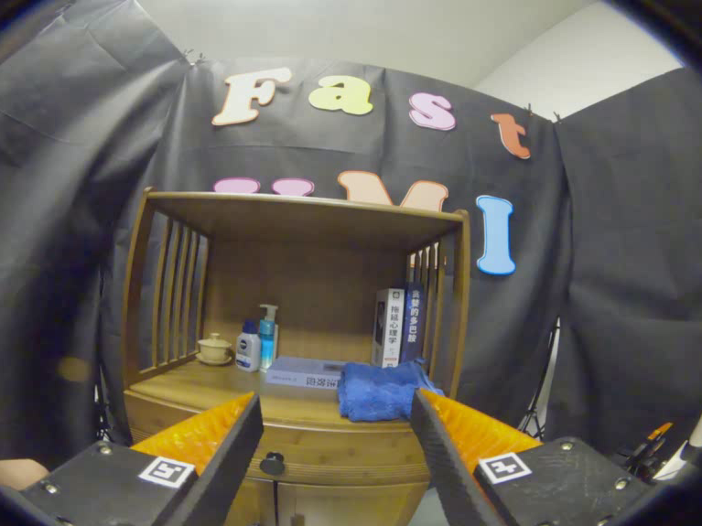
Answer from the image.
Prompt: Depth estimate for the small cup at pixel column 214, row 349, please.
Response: 24.2 inches

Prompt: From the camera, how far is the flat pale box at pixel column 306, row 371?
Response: 22.8 inches

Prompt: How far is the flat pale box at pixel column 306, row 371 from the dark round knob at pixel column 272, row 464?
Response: 10.6 inches

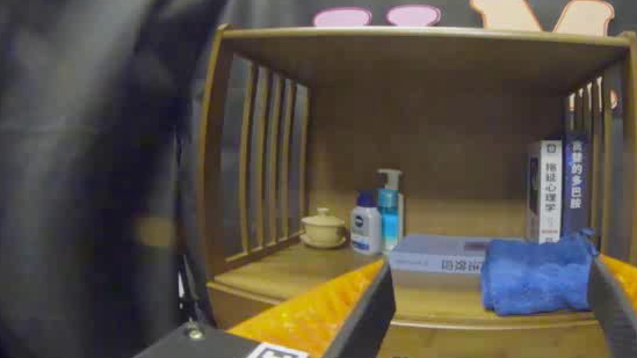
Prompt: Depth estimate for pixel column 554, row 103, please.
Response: 24.4 inches

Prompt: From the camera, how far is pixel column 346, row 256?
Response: 27.0 inches

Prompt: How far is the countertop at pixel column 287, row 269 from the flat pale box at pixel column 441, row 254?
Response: 9.9 inches

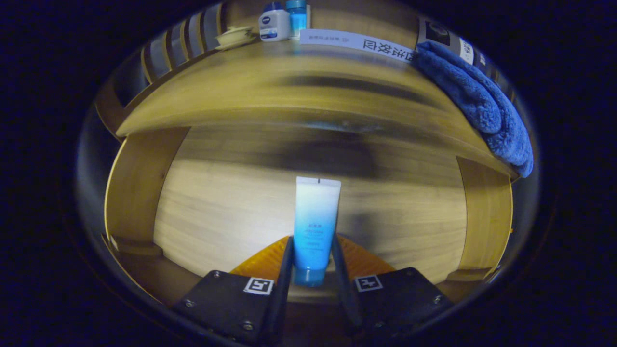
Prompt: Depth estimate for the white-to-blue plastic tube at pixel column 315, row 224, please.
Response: 4.8 inches

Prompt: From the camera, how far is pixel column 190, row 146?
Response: 7.9 inches

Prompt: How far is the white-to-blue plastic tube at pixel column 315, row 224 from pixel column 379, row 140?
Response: 6.1 inches

